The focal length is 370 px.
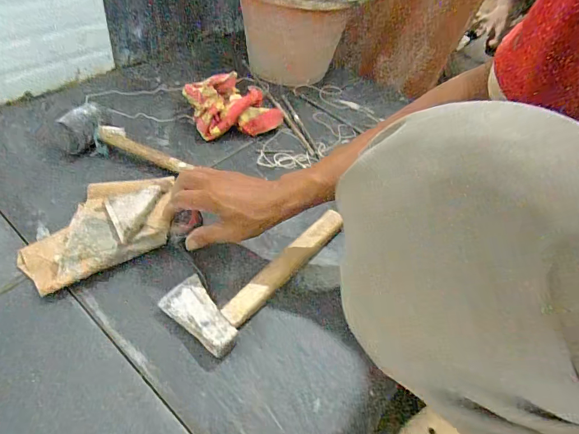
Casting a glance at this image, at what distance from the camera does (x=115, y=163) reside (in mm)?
583

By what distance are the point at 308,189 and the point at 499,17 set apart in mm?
1135

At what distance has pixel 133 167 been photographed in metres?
0.586

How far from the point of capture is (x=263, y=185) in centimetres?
43.0

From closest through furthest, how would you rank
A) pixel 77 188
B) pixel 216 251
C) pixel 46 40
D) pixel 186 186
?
pixel 186 186
pixel 216 251
pixel 77 188
pixel 46 40

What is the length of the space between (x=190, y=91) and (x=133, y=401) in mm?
502

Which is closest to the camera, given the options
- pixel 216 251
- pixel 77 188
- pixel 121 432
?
pixel 121 432

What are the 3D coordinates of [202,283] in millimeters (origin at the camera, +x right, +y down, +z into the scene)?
(-108, 80, 447)

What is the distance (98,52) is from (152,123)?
0.336 meters

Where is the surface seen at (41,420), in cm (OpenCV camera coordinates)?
(-23.0, 18.8, 33.1)

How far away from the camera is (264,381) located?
1.286 ft

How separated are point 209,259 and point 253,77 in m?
0.526

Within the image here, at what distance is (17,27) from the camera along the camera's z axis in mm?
679

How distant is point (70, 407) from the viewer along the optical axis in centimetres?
34.2

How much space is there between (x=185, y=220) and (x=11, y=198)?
0.278 meters

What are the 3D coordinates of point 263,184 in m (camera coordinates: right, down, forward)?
(-0.034, -0.039, 0.431)

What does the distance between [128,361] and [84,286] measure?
0.111 metres

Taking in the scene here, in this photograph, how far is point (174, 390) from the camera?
370 millimetres

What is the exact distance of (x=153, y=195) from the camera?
19.88 inches

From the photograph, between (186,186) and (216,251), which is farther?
(216,251)

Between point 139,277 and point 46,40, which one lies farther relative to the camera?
point 46,40

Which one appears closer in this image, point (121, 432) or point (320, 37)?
point (121, 432)

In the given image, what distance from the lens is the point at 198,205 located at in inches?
16.25
